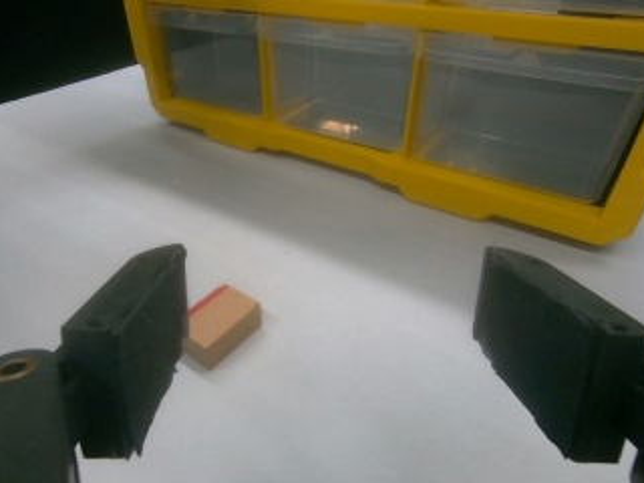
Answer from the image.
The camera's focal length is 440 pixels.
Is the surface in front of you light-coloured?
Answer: Yes, the surface is white or pale grey.
By how much does the camera's distance to the surface at <339, 252> exceed its distance to the block at <220, 325>? Tell me briefly.
Answer: Around 70 mm deeper.
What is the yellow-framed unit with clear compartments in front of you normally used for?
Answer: It is normally used for storing and sorting small items.
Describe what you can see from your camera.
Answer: A small wooden block with a red stripe lies on a white surface between two dark gripper fingers, with a yellow-framed unit of clear bins behind it.
